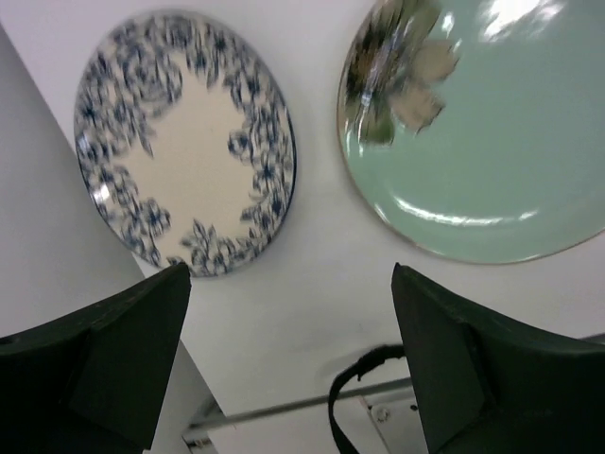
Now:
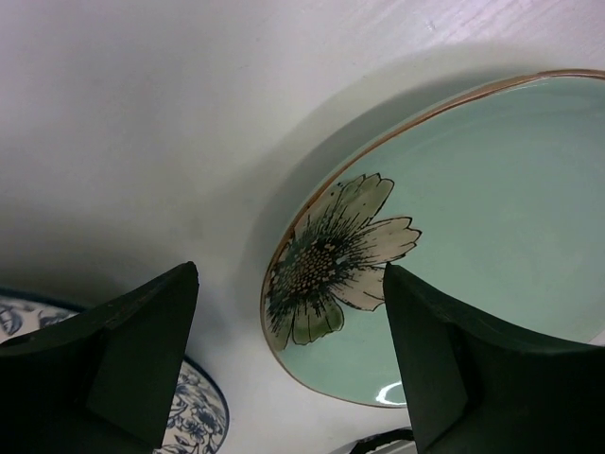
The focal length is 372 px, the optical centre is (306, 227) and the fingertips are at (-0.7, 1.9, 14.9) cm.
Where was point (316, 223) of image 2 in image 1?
[386, 23]
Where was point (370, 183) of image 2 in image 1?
[425, 1]
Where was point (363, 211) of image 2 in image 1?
[419, 28]
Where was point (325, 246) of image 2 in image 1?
[391, 52]
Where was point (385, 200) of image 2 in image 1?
[434, 23]
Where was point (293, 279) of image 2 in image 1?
[365, 69]
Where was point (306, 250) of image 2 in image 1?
[378, 46]
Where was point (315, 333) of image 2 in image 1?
[371, 136]
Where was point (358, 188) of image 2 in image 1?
[417, 2]
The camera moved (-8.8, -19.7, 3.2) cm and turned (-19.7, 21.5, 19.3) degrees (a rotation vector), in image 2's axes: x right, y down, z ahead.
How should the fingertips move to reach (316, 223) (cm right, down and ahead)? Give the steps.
Same point in image 1: (386, 23)
Lens distortion: small
Corrected for the turn = (386, 23) rotated by (19.7, -21.5, -19.3) degrees = (122, -197)
Disparity in y = -197 - 223 = -420 px
Pixels from centre = -197 - 227 = -424 px
Depth = (focal length × move down - pixels from centre × move ahead) / disparity = (372 × (-19.7) - (-424) × 3.2) / (-420) = (-7328.4 - (-1356.8)) / (-420) = -5971.6 / (-420) = 14.2 cm
Right of the camera = (x - centre x) × depth / focal length = (316 - 306) × 14.2 / 372 = 0.4 cm
Down from the camera = (y - centre y) × depth / focal length = (223 - 227) × 14.2 / 372 = -0.2 cm
Offset = (right, down, depth) - fingertips = (0.4, -0.2, 14.2) - (-0.7, 1.9, 14.9) = (1.1, -2.1, -0.7) cm
Is that point where the fingertips would close? no
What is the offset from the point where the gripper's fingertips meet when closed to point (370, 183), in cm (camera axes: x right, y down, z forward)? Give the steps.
Same point in image 1: (425, 1)
Lens distortion: small
Corrected for the turn = (425, 1) rotated by (19.7, -21.5, -19.3) degrees = (163, -239)
Disparity in y = -239 - 183 = -422 px
Pixels from centre = -239 - 227 = -466 px
Depth = (focal length × move down - pixels from centre × move ahead) / disparity = (372 × (-19.7) - (-466) × 3.2) / (-422) = (-7328.4 - (-1491.2)) / (-422) = -5837.2 / (-422) = 13.8 cm
Right of the camera = (x - centre x) × depth / focal length = (370 - 306) × 13.8 / 372 = 2.4 cm
Down from the camera = (y - centre y) × depth / focal length = (183 - 227) × 13.8 / 372 = -1.6 cm
Offset = (right, down, depth) - fingertips = (2.4, -1.6, 13.8) - (-0.7, 1.9, 14.9) = (3.1, -3.5, -1.1) cm
Is that point where the fingertips would close? no
